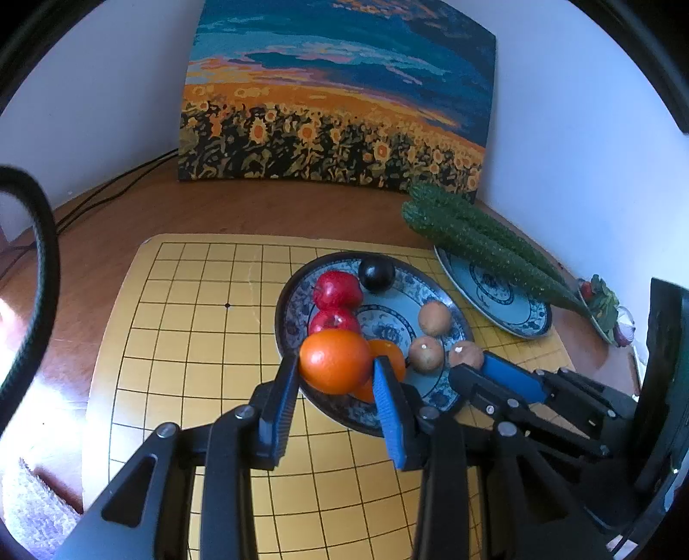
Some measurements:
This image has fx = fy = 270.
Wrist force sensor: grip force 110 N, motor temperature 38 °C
distance from camera to the spot at pixel (211, 414)? Measure in cm.
Answer:
The spot at pixel (211, 414) sits 12.3 cm from the camera.
For this image, determine the depth of the blue patterned fruit plate at (289, 315). Measure in cm.
Answer:
By my estimate, the blue patterned fruit plate at (289, 315) is 16.6 cm from the camera.
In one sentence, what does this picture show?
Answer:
A robot gripper holds an orange fruit above a patterned plate of produce on a yellow board, with a painting propped up behind.
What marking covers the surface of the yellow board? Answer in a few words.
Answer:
A grid of dark lines
please estimate depth for the spot at pixel (249, 362)
Measure in cm.
Answer:
The spot at pixel (249, 362) sits 15.0 cm from the camera.
Is the spot at pixel (276, 274) further away from the camera than the spot at pixel (268, 430)? Reply YES or NO.
Answer:
YES
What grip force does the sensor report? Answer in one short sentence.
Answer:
The grip force is 110 N.
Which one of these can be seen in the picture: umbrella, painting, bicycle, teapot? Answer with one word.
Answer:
Painting
